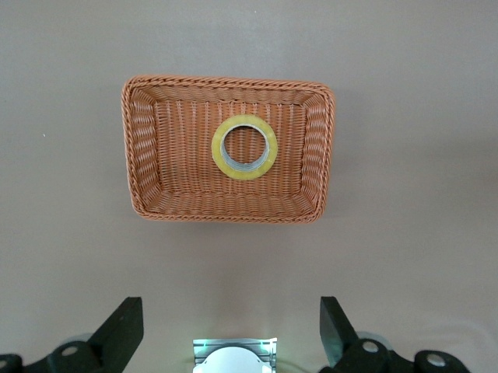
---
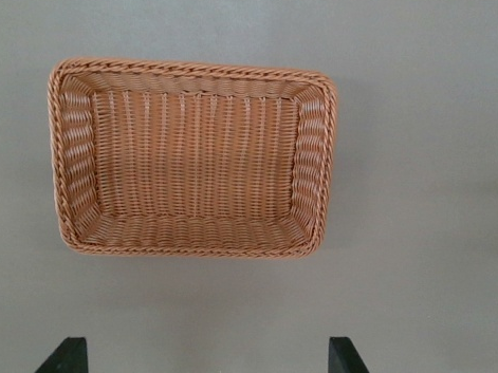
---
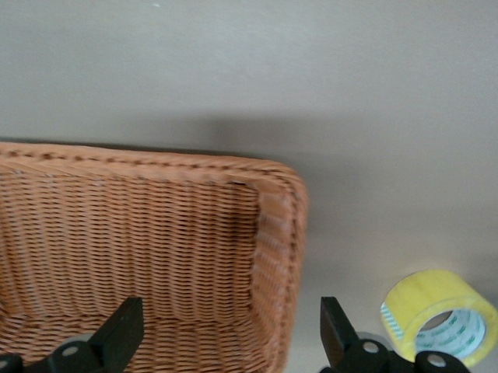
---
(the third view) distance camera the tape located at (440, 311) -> About 30.9 cm.
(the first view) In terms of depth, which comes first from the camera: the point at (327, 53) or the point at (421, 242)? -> The point at (327, 53).
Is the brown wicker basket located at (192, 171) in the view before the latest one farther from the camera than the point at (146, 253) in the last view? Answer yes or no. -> Yes.
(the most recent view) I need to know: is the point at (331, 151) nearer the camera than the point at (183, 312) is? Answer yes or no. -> Yes.
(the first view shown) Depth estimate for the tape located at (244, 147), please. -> About 56.3 cm.
